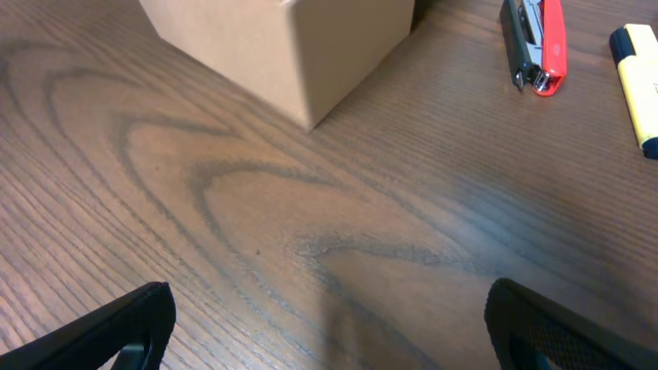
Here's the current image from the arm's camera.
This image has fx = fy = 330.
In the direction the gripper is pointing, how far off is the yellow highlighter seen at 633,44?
approx. 18.9 centimeters
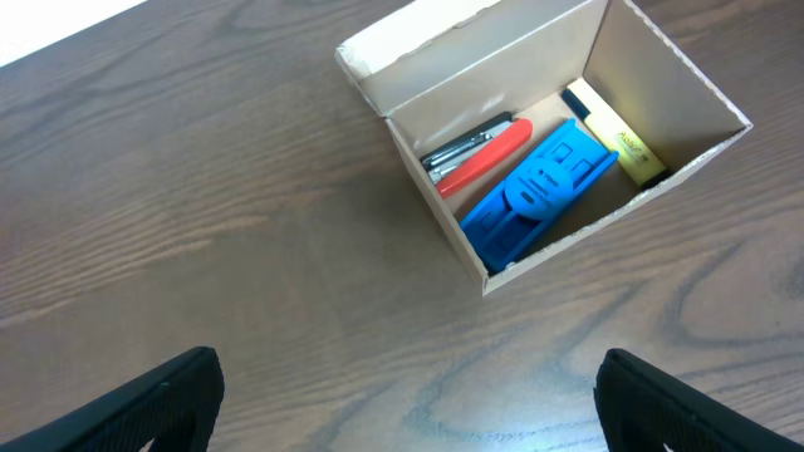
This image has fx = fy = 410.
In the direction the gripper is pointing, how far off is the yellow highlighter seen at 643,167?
approx. 26.1 centimeters
